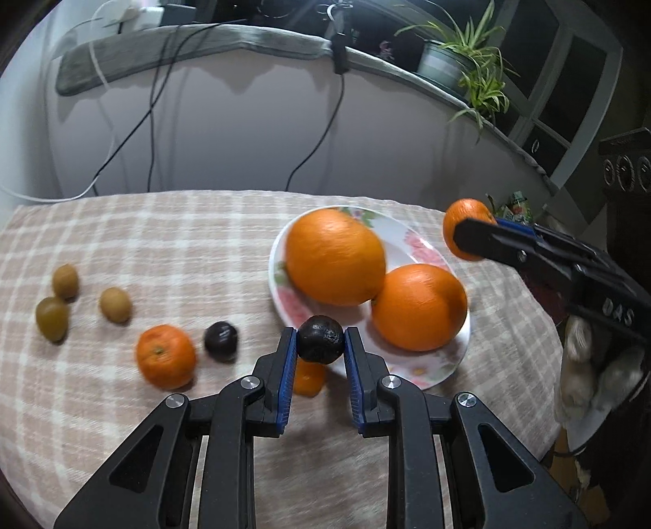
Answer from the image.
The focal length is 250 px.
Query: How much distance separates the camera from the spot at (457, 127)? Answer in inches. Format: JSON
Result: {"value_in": 16.5}
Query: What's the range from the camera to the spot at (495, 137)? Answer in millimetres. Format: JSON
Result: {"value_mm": 451}
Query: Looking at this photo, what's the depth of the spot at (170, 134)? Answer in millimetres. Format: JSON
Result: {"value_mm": 298}
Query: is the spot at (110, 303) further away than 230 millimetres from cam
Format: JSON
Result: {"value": false}
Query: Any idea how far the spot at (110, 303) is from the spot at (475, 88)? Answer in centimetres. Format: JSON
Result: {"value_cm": 52.7}
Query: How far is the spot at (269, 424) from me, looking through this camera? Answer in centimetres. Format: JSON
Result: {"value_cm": 6.6}
